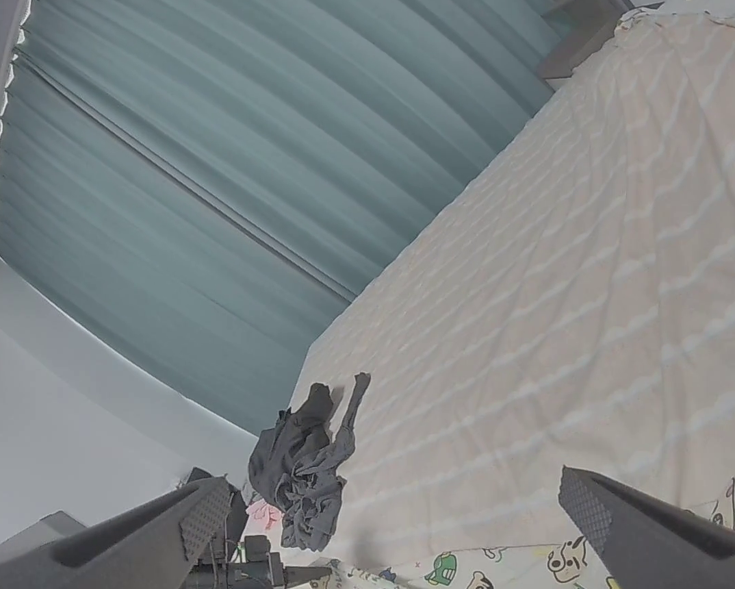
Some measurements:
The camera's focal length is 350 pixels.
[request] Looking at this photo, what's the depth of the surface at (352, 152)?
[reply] The surface at (352, 152) sits about 151.5 cm away.
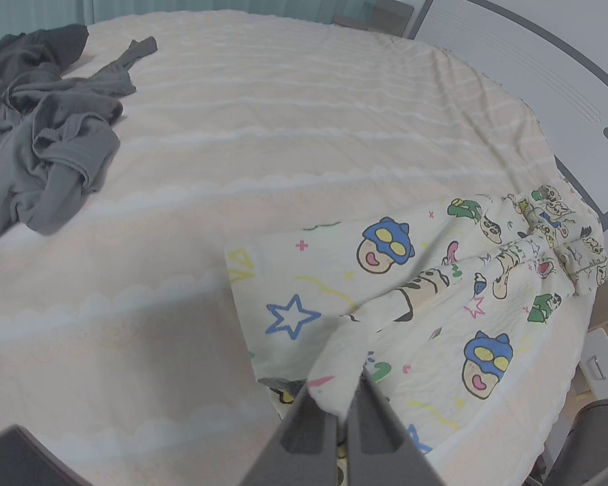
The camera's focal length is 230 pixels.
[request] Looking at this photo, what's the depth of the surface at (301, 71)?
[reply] The surface at (301, 71) sits about 37.1 cm away.
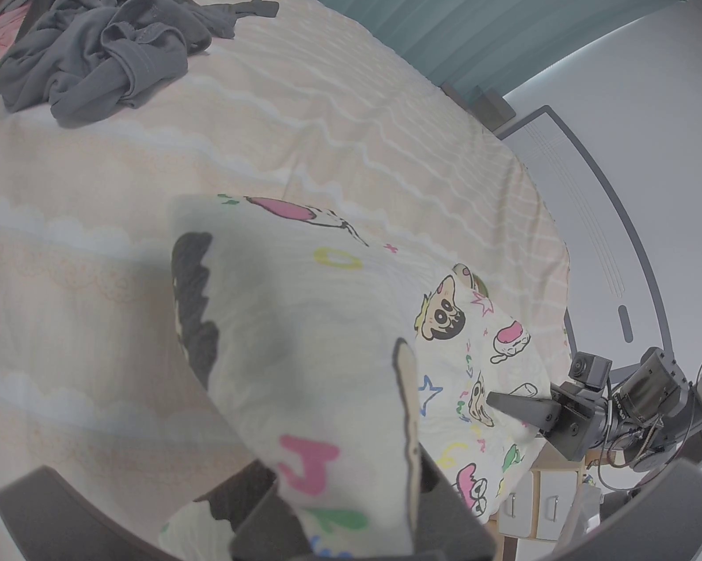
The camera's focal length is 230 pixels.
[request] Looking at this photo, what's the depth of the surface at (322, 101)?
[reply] The surface at (322, 101) sits about 22.2 cm away.
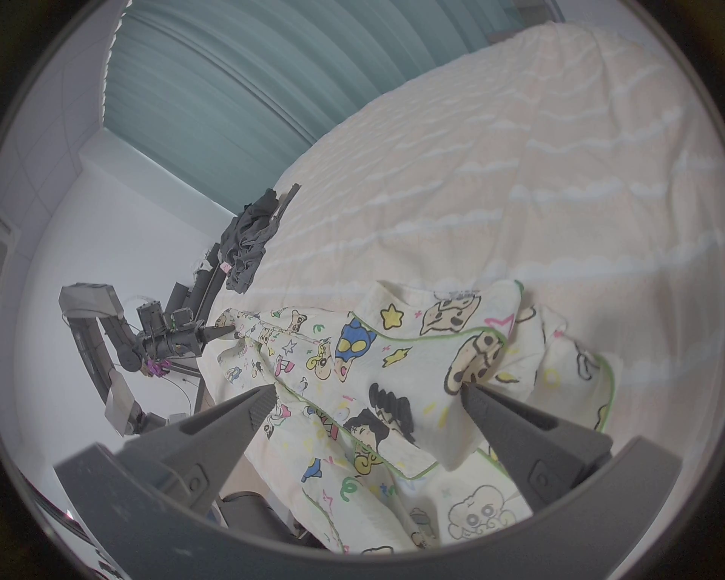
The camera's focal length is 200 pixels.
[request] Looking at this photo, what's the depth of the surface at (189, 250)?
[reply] The surface at (189, 250) sits about 188.6 cm away.
